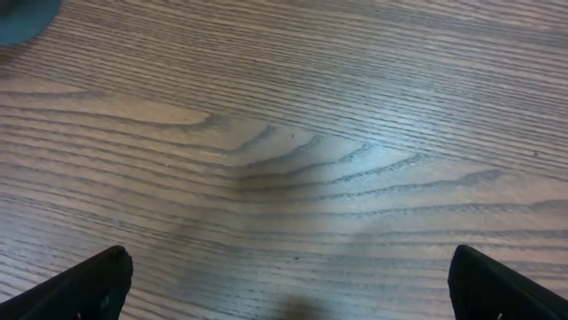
### Which is farther from the spot the photo was taken from, the point at (493, 132) or the point at (20, 59)?
The point at (20, 59).

### Can you tell how far the point at (27, 133) is from the camera, in cm? No need to be exact. Write numbers in words.
Twenty centimetres.

### Give me the depth of the point at (489, 243). Use cm. No need to be exact. Write numbers in words.
Seventeen centimetres.

### From where this photo was taken, how far away is the point at (185, 69), in cm? No need to be exact. Write numbers in words.
Nineteen centimetres.

### Estimate the real-world distance between the point at (275, 106) and the point at (20, 59). Use cm. No need to be exact. Write numbers in words.
Nineteen centimetres.

